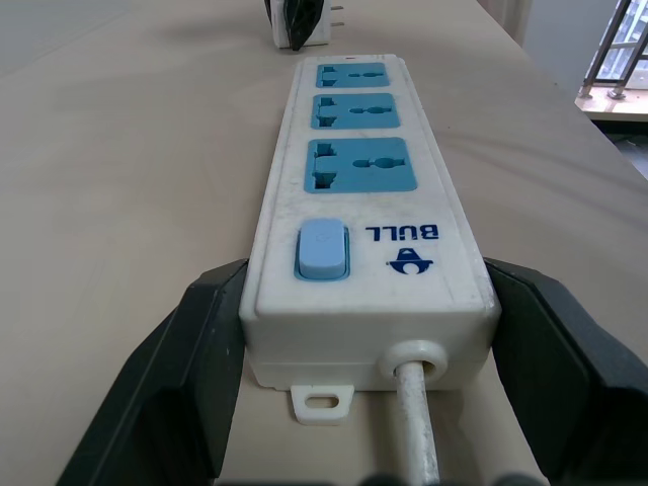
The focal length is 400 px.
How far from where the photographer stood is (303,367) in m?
0.10

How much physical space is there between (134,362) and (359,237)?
0.188 feet

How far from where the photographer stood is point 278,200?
0.375 feet

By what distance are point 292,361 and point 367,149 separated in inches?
2.93

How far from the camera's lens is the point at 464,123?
222mm

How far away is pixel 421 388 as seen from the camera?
0.284 ft

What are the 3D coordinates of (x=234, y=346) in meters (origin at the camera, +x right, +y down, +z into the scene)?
(-0.019, 0.021, 0.083)

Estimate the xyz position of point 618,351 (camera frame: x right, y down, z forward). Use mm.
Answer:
(46, 17, 62)

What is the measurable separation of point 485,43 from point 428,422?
0.34 metres

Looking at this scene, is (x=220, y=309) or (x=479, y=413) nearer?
(x=220, y=309)

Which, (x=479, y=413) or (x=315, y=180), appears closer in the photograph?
(x=479, y=413)

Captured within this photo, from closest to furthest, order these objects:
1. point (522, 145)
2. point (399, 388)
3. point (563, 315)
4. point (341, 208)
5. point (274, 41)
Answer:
point (563, 315), point (399, 388), point (341, 208), point (522, 145), point (274, 41)

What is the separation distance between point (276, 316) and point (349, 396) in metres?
0.03

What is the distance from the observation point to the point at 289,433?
0.10 metres

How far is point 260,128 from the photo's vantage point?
0.22 metres

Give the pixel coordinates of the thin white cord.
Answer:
[417, 426]

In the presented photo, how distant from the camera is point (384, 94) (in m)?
0.17

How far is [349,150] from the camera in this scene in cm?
13.4
